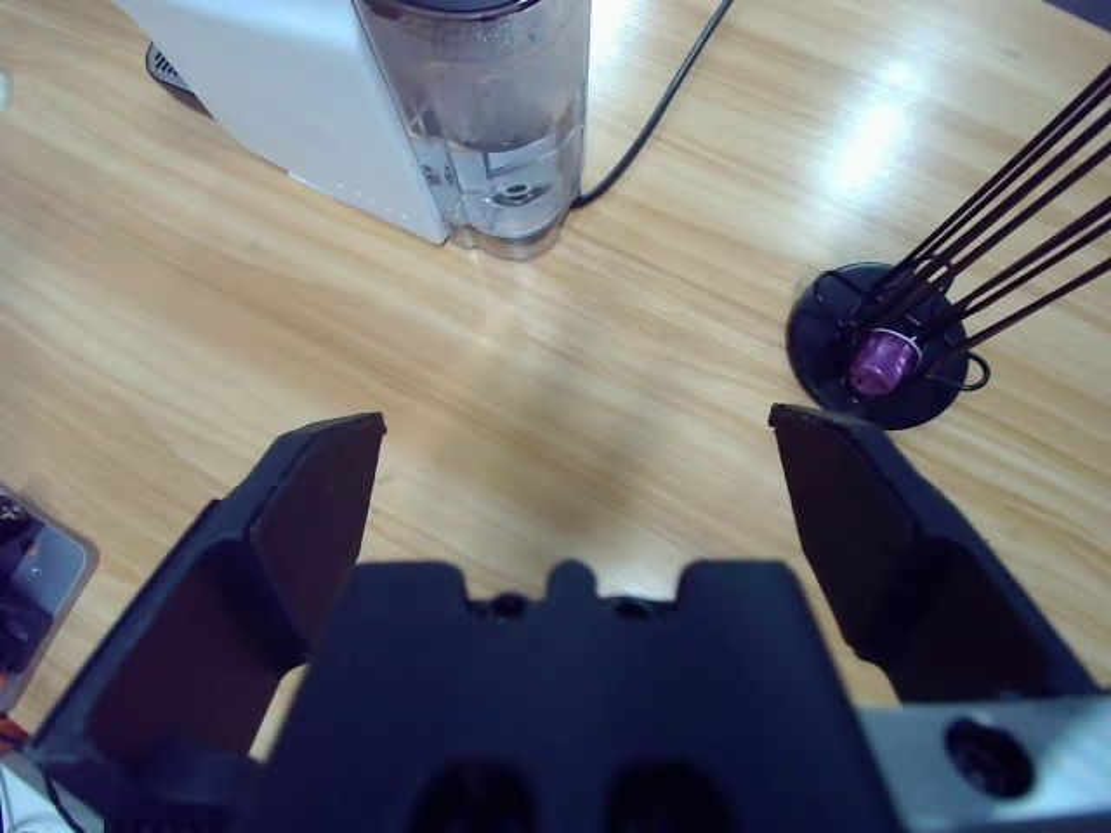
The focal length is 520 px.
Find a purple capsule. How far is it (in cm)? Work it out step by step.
Position in the image: (880, 360)
Edges: (868, 396), (899, 334)
Span in the image = √((899 − 868)² + (396 − 334)²) = 69 px
Real span ≈ 3.7 cm
Distance from the camera = focal length × real span ÷ span in the image = 520 × 3.7 ÷ 69 = 27.9 cm
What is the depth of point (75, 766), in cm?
4.7
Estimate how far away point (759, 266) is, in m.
0.345
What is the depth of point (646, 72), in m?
0.377
